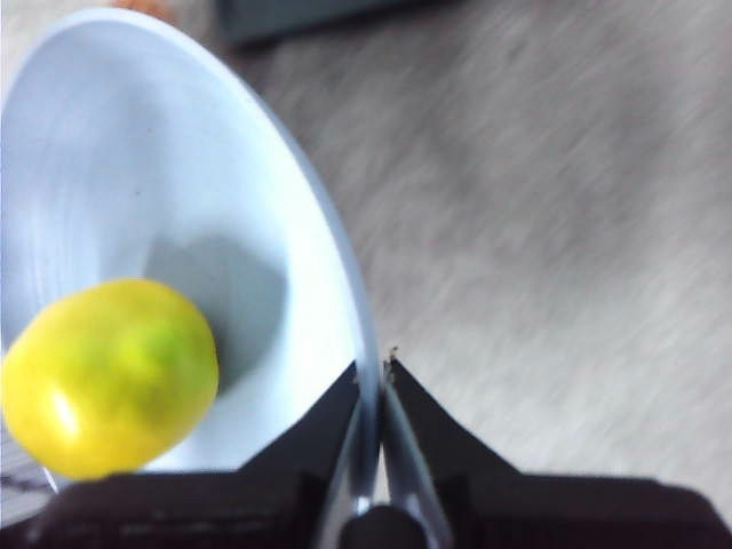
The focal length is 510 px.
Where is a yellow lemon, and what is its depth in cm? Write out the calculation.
Location: (110, 374)
Endpoints: (77, 292), (140, 464)
Span in the image = √((140 - 77)² + (464 - 292)²) = 183 px
True span ≈ 5.9 cm
Depth = focal length · true span / span in the image = 510 · 5.9 / 183 = 16.4 cm
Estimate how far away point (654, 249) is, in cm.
19.4
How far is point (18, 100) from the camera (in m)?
0.177
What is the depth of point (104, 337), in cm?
15.6
